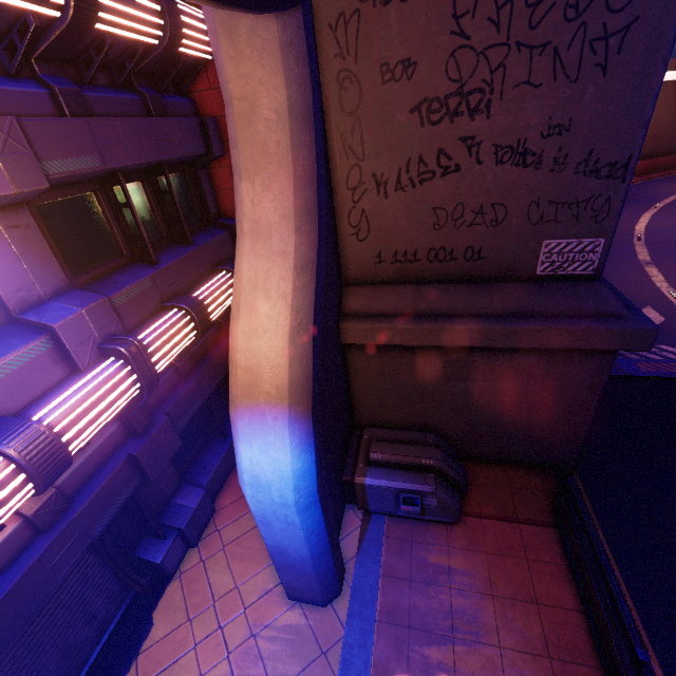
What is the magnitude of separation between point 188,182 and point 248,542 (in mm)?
8140

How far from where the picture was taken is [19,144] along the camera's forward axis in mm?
3898

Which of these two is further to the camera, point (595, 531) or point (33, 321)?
point (595, 531)

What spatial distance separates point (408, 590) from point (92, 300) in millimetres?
7111

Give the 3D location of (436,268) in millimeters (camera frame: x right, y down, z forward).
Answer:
(1852, -1298, 6340)

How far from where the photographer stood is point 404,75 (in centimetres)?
493

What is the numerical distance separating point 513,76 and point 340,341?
16.0ft

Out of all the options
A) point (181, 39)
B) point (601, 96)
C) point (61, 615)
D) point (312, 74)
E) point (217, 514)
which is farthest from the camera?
point (217, 514)

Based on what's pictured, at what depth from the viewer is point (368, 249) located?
6418 millimetres

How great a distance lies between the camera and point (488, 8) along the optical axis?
438cm

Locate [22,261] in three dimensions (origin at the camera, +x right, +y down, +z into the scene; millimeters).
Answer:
(-4132, -1004, 4430)

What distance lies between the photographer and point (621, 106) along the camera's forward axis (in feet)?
15.1

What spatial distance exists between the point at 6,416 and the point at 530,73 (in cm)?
790

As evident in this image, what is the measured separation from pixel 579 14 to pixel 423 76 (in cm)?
193

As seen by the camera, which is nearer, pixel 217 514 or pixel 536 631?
pixel 536 631

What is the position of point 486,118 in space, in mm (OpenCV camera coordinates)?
(2192, -3237, 4992)

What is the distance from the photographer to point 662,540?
6.50 metres

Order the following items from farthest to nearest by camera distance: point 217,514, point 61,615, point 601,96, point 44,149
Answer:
point 217,514 > point 61,615 > point 601,96 > point 44,149

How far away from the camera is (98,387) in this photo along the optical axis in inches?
178

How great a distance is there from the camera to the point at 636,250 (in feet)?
60.2

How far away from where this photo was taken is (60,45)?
4.46 metres

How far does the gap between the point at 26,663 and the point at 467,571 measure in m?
6.90

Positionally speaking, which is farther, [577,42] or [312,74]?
[577,42]
